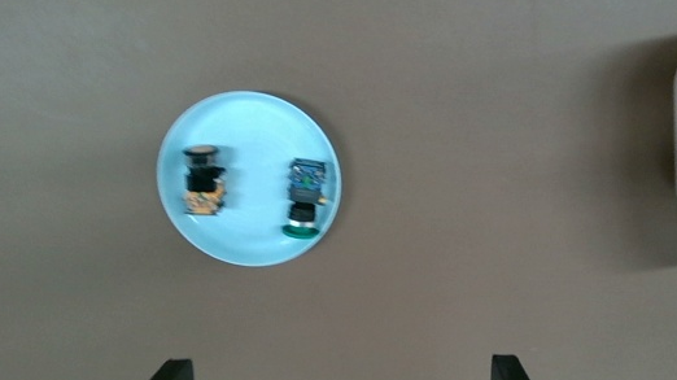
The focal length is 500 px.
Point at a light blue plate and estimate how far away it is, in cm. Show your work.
Pixel: (260, 131)
Endpoints: (157, 178), (340, 178)
Span in the image = 340 - 157 = 183 px
Physical span: about 18.6 cm
Depth = focal length * physical span / span in the image = 500 * 18.6 / 183 = 50.8 cm
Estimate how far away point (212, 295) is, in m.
0.561
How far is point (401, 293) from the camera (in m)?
0.567
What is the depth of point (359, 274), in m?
0.559
